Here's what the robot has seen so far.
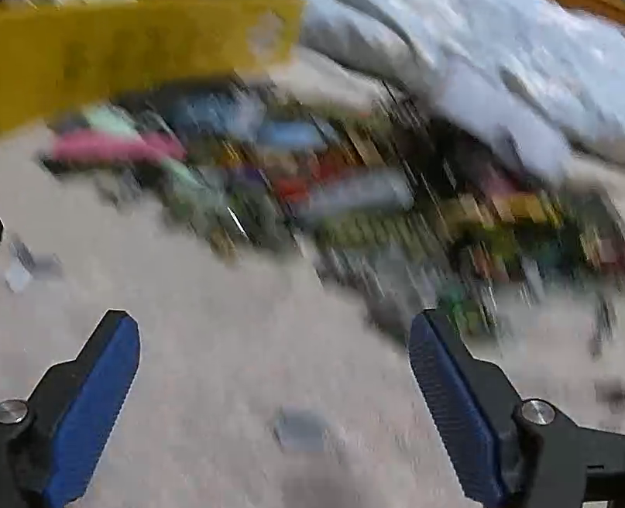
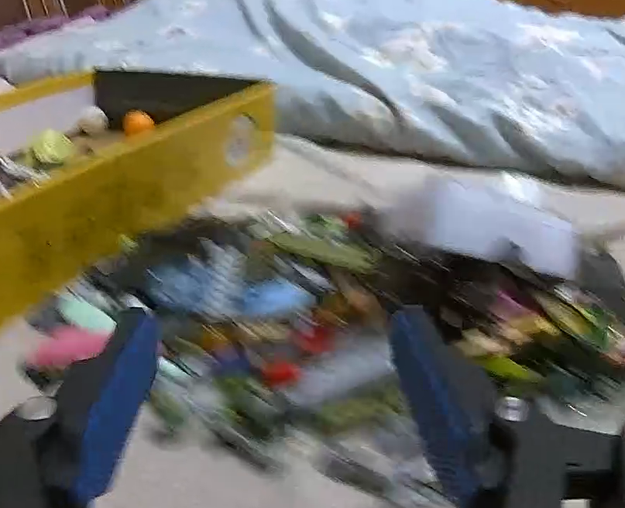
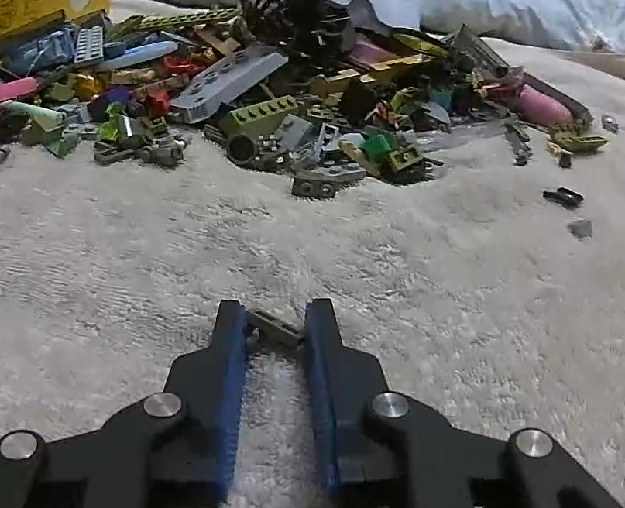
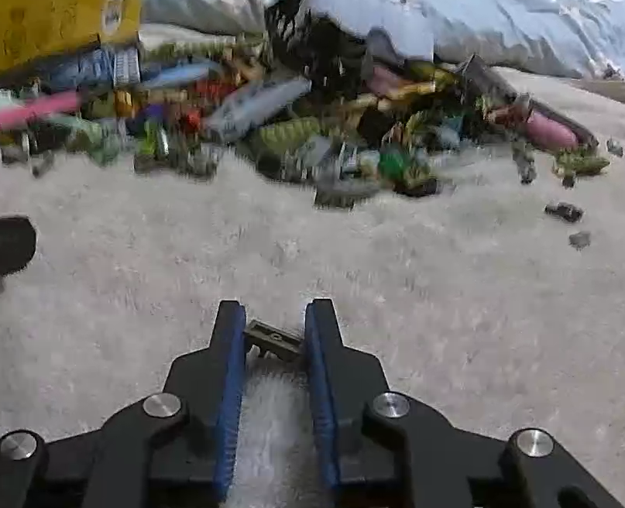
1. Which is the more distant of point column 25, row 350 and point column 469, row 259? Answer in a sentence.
Given point column 25, row 350 and point column 469, row 259, the farther one from the lens is point column 469, row 259.
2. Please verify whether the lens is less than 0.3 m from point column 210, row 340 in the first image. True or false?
True
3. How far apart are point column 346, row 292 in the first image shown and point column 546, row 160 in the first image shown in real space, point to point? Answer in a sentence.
The distance of point column 346, row 292 in the first image shown from point column 546, row 160 in the first image shown is about 0.183 m.
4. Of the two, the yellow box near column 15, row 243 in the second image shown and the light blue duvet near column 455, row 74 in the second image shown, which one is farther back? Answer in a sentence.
Of the yellow box near column 15, row 243 in the second image shown and the light blue duvet near column 455, row 74 in the second image shown, the more remote from the camera is the light blue duvet.
